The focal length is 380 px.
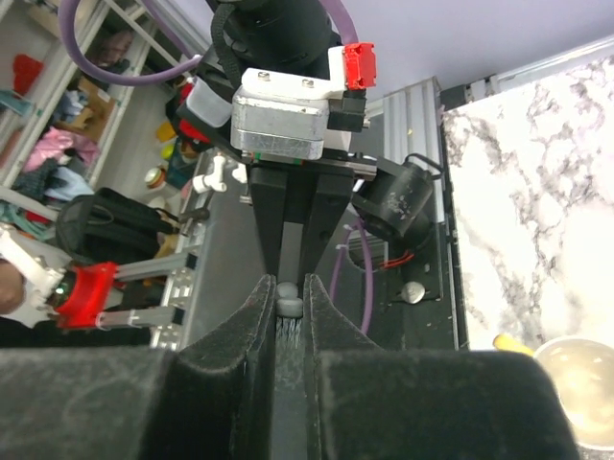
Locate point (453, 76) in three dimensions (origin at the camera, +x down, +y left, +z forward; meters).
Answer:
(-0.267, -0.244, 0.635)

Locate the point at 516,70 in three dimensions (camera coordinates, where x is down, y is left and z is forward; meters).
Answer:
(-0.256, -0.325, 0.584)

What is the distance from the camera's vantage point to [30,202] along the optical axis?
1.698 m

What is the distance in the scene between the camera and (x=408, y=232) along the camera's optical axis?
48.6 centimetres

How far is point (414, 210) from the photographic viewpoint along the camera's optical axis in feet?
1.410

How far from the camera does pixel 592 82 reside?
0.490 metres

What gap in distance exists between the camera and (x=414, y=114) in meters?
0.634

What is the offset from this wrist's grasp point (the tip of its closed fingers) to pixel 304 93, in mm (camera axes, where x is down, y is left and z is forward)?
(-77, -4, 6)

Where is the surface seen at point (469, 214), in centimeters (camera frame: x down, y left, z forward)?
(-2.5, -21.6, 50.7)

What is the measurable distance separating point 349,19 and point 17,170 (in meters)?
2.043

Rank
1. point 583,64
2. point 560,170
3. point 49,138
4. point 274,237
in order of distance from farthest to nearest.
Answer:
point 49,138 → point 583,64 → point 560,170 → point 274,237

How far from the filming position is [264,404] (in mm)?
71

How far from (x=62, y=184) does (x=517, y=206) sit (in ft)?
6.525

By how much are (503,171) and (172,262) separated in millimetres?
634

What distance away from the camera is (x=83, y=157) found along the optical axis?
1.897 meters

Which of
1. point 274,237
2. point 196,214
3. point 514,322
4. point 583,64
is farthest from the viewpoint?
point 196,214

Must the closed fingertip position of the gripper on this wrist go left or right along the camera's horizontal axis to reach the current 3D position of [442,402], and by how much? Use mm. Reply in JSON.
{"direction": "right", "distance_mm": 17}

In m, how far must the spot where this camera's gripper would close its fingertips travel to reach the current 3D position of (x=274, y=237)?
0.091

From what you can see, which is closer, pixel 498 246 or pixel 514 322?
pixel 514 322

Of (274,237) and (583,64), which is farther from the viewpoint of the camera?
(583,64)

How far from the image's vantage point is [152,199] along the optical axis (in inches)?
93.81

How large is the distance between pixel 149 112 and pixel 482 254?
2695mm

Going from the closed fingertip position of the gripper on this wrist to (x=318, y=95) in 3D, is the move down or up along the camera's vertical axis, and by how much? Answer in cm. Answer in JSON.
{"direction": "up", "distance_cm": 7.7}

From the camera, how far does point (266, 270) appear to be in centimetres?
25.8

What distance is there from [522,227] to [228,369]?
1.641ft

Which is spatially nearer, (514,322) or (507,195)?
(514,322)

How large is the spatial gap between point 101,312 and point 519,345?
78.0 centimetres
